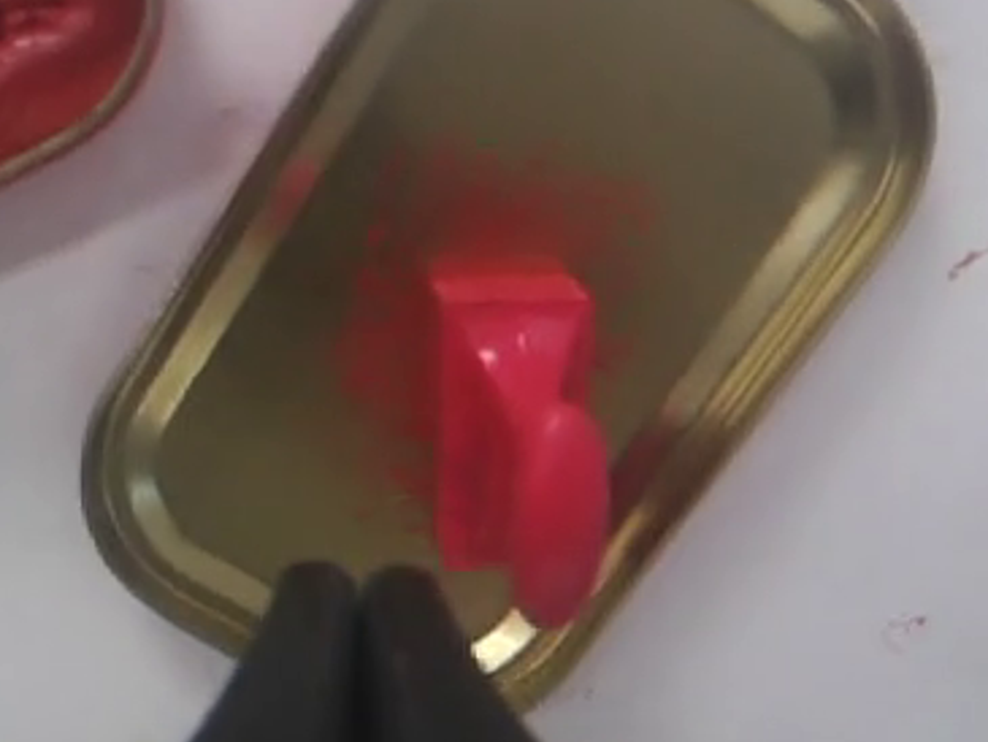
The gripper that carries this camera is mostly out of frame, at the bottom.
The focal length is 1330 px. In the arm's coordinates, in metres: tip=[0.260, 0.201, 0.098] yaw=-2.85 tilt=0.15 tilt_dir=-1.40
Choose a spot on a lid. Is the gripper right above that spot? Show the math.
Lid: pixel (645, 66)
Spot straight below the gripper: (333, 458)
Offset right in the picture ≈ 0.044 m
Offset up in the picture ≈ 0.061 m
Picture right, in the arm's axes = (cos(yaw), sin(yaw)) = (cos(-2.85), sin(-2.85)) = (-0.958, -0.287)
Picture up, in the arm's axes = (-sin(yaw), cos(yaw)) = (0.287, -0.958)
Move = offset right * picture right + offset up * picture up = 0.044 * (-0.958, -0.287) + 0.061 * (0.287, -0.958) = (-0.025, -0.071) m
Goal = tip + move = (0.260, 0.201) + (-0.025, -0.071) = (0.235, 0.130) m
Distance to move = sqrt((-0.025)^2 + (-0.071)^2) = 0.075 m
Lined up (within 0.02 m)? 0.075 >= 0.02, so no
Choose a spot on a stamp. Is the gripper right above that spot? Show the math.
Stamp: pixel (512, 404)
Spot straight below the gripper: (333, 458)
Offset right in the picture ≈ 0.020 m
Offset up in the picture ≈ 0.019 m
Picture right, in the arm's axes = (cos(yaw), sin(yaw)) = (cos(-2.85), sin(-2.85)) = (-0.958, -0.287)
Picture up, in the arm's axes = (-sin(yaw), cos(yaw)) = (0.287, -0.958)
Move = offset right * picture right + offset up * picture up = 0.020 * (-0.958, -0.287) + 0.019 * (0.287, -0.958) = (-0.014, -0.024) m
Goal = tip + move = (0.260, 0.201) + (-0.014, -0.024) = (0.246, 0.177) m
Distance to move = sqrt((-0.014)^2 + (-0.024)^2) = 0.028 m
Lined up (within 0.02 m)? 0.028 >= 0.02, so no
